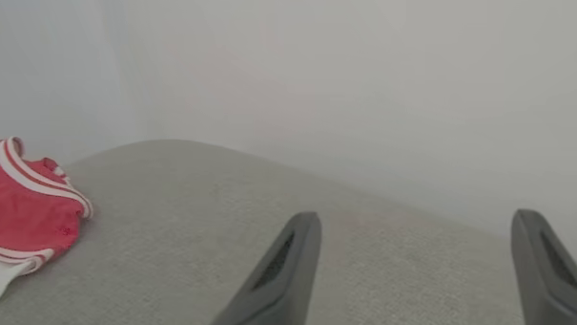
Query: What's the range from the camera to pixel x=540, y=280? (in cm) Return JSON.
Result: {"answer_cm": 7.8}
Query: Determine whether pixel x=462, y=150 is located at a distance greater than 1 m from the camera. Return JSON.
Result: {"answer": false}
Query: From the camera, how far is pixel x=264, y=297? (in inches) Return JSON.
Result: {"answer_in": 3.5}
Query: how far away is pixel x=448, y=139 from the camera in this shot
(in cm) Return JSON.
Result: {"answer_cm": 50.7}
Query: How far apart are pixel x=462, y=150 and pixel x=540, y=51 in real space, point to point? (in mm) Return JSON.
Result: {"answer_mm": 142}
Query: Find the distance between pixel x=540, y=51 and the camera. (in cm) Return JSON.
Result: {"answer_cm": 40.0}
